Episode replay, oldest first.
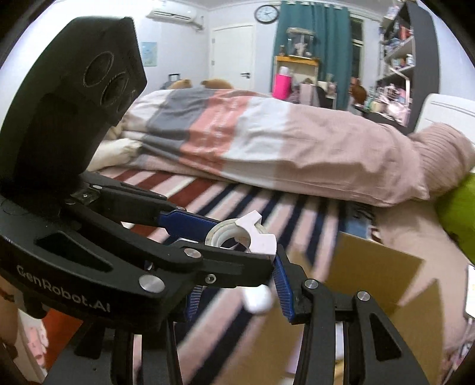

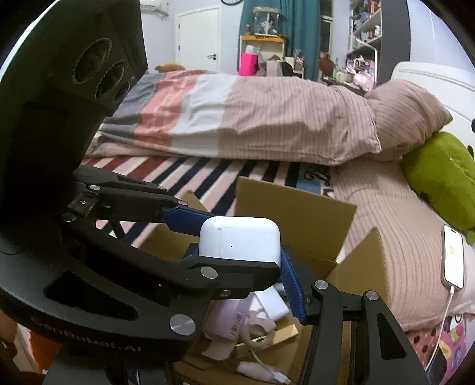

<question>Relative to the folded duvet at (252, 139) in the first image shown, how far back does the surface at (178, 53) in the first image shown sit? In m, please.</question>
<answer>approx. 1.574 m</answer>
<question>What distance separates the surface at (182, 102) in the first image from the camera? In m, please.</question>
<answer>approx. 0.624 m</answer>
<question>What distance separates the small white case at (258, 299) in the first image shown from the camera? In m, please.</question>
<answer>approx. 0.266 m</answer>
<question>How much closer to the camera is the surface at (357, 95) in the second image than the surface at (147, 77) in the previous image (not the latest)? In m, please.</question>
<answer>1.552 m</answer>
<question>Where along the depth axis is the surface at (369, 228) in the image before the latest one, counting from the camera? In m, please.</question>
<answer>approx. 0.410 m</answer>
